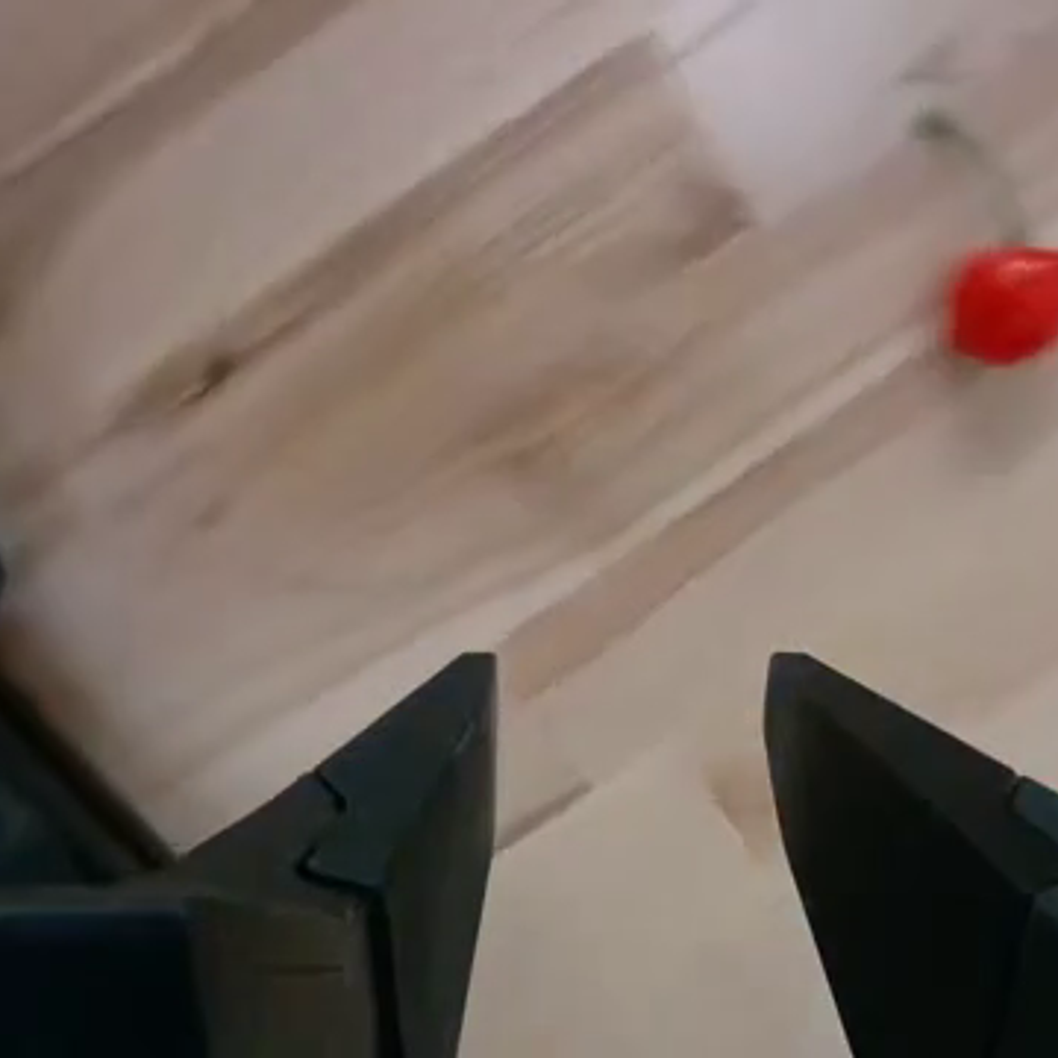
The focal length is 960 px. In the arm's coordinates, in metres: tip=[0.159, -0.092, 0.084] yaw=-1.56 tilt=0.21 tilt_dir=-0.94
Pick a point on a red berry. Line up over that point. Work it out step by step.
Red berry: pixel (1015, 301)
Where the gripper would land: (533, 530)
Error right in the image ≈ 0.098 m
Error up in the image ≈ 0.047 m
Image right, in the arm's axes = (cos(yaw), sin(yaw)) = (cos(-1.56), sin(-1.56)) = (0.011, -1.000)
Image up, in the arm's axes = (-sin(yaw), cos(yaw)) = (1.000, 0.011)
Move = error right * image right + error up * image up = 0.098 * (0.011, -1.000) + 0.047 * (1.000, 0.011) = (0.048, -0.097) m
Target = tip + move = (0.159, -0.092) + (0.048, -0.097) = (0.207, -0.189) m
Length of the move = sqrt(0.048^2 + (-0.097)^2) = 0.108 m
Already lined up (within 0.02 m)? 0.108 >= 0.02, so no
